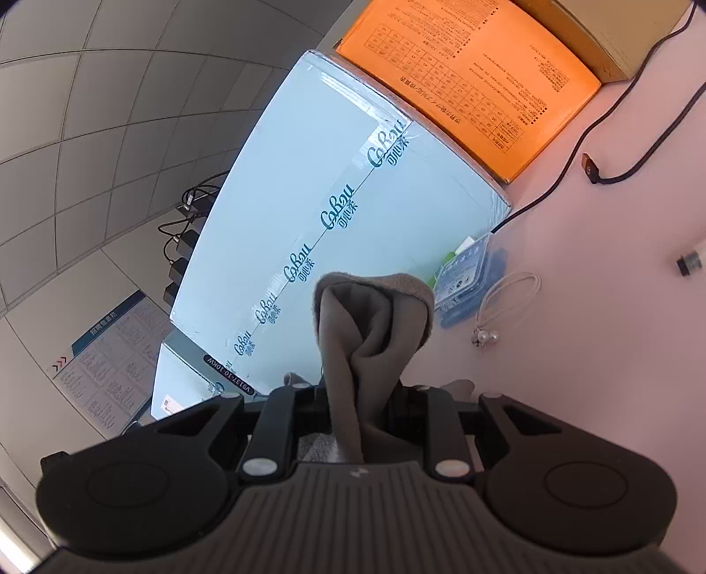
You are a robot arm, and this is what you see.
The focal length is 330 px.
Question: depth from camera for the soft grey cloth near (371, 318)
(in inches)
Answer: 4.5 in

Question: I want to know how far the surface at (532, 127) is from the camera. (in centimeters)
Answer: 32.9 cm

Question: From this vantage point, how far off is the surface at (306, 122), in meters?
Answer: 0.318 m

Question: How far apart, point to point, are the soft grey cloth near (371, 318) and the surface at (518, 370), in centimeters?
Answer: 10.8 cm

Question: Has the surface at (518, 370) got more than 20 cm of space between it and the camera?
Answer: No

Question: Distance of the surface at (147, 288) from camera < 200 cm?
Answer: No

